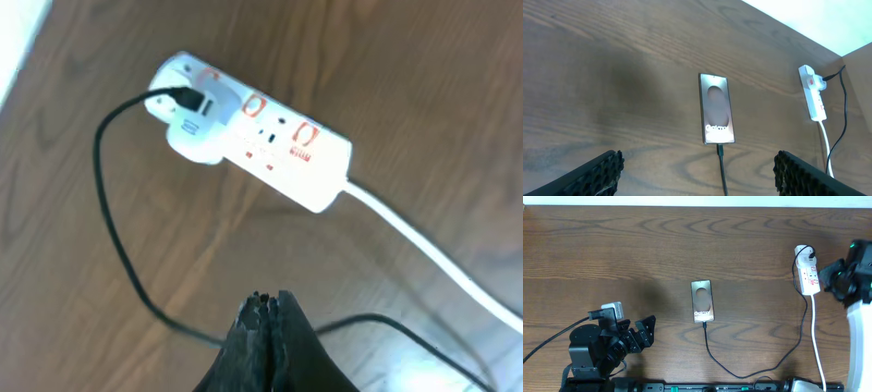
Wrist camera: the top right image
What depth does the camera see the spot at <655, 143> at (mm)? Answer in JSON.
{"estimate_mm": 315}

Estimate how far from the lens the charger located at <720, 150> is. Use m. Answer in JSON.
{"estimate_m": 0.371}

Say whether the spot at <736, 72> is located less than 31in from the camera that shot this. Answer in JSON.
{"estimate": true}

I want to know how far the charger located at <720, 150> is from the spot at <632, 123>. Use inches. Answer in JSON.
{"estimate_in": 7.3}

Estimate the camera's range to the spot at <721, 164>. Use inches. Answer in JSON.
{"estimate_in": 14.3}

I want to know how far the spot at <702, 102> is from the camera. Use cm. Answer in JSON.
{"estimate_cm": 38.9}

